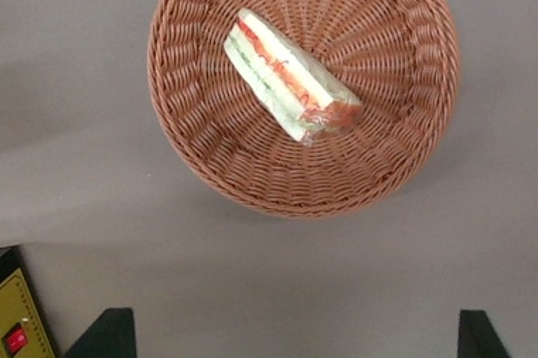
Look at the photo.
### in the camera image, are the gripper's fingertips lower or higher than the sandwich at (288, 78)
Lower

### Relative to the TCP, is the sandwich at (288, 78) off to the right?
No

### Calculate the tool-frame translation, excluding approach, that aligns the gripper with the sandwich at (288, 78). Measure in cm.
Left by 3 centimeters, then up by 5 centimeters

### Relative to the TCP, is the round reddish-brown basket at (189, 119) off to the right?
No

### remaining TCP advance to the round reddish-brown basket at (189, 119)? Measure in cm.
About 39 centimeters

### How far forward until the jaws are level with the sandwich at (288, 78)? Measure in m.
About 0.32 meters

